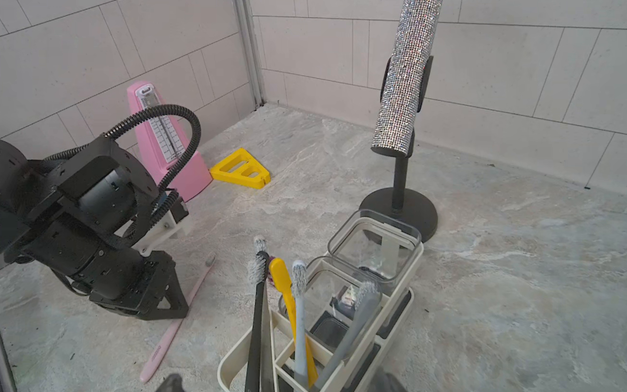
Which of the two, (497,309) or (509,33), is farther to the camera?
(509,33)

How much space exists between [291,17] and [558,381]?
27.66 inches

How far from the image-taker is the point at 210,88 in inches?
31.76

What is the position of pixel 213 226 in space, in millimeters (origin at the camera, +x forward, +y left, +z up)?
(550, 179, -51)

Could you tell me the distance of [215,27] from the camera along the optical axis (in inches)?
30.24

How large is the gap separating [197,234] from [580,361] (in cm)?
51.2

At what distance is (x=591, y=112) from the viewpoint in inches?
19.38

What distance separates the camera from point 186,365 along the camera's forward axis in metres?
0.371

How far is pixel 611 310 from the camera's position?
0.389 metres

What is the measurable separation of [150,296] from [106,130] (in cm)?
46.7

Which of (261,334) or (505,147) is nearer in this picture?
(261,334)

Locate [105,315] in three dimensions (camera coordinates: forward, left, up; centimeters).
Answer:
(43.3, 30.4, -16.2)

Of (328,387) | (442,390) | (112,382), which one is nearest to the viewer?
(328,387)

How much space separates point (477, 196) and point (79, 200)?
0.539 m

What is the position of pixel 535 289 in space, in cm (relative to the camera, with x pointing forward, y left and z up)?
(41.4, -26.2, -10.6)

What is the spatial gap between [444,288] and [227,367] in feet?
0.947

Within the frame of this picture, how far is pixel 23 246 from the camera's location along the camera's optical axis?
0.254 meters

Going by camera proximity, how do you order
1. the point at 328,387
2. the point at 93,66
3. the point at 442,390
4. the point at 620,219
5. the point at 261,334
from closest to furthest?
the point at 328,387 < the point at 261,334 < the point at 442,390 < the point at 620,219 < the point at 93,66

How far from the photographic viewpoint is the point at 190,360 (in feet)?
1.233

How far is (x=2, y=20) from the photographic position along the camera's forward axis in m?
0.480

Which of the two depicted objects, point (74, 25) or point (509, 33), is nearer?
point (509, 33)

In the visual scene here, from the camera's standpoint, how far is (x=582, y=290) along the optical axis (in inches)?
16.13

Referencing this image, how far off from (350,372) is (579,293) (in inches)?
12.36
